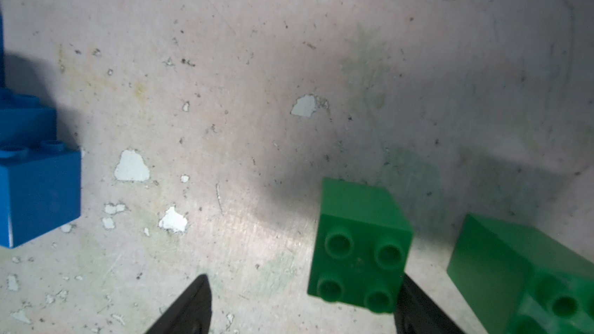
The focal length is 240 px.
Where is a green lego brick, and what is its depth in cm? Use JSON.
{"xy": [365, 234], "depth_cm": 7.7}
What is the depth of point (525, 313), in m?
0.08
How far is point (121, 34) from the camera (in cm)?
11.9
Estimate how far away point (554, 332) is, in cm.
7.9
